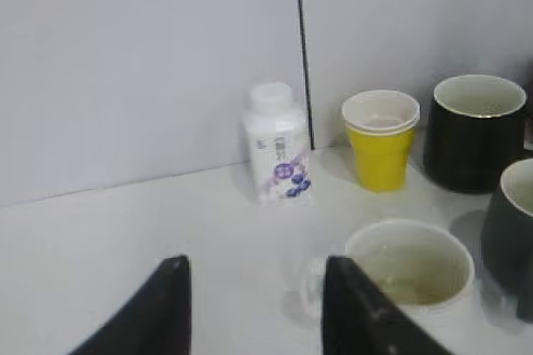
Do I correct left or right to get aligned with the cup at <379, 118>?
Right.
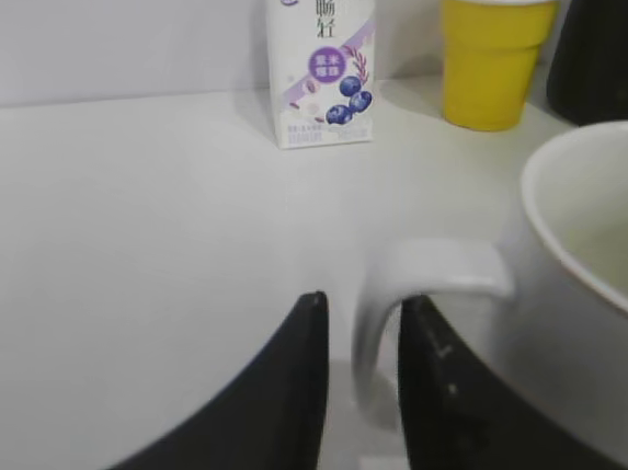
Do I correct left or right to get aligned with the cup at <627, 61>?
Right.
